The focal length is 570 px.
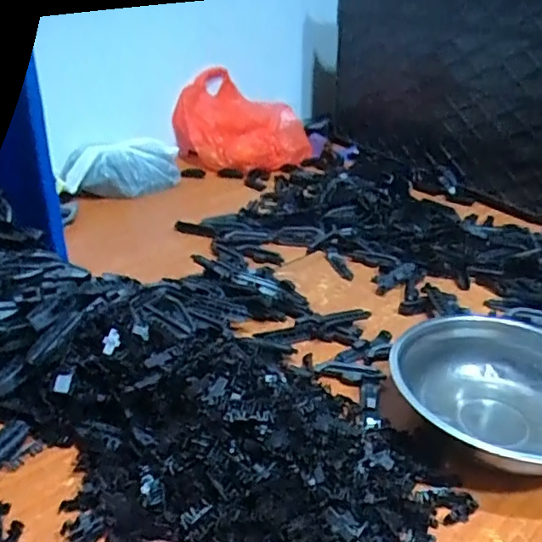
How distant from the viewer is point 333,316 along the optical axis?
66.9cm

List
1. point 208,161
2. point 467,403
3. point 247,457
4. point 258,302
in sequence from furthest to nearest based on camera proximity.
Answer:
point 208,161 > point 258,302 > point 467,403 > point 247,457

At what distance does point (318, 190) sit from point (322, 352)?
47.7cm

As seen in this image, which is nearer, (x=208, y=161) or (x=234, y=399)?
(x=234, y=399)

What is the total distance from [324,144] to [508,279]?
2.184ft

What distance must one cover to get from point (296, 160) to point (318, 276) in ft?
1.632

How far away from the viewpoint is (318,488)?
426mm

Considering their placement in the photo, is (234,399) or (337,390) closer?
(234,399)

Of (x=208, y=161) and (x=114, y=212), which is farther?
(x=208, y=161)

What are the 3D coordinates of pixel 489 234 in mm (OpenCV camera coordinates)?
(353, -58, 921)

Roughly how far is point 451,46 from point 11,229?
83.6 centimetres

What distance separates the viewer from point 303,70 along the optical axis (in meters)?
1.425

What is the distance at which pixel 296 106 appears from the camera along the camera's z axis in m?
1.557

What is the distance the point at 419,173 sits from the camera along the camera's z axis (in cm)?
118.2

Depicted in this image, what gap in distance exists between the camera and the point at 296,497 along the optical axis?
41.6cm

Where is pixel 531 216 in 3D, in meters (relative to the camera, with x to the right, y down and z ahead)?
(0.464, -0.098, 1.018)

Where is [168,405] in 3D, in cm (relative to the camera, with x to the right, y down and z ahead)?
(-8.3, 10.9, 46.2)

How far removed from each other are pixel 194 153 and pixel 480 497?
3.196ft

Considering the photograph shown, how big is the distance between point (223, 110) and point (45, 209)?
0.760 meters

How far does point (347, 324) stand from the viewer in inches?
26.05

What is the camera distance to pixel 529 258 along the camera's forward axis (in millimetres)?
837

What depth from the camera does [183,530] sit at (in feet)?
1.351

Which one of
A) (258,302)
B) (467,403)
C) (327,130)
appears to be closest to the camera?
(467,403)
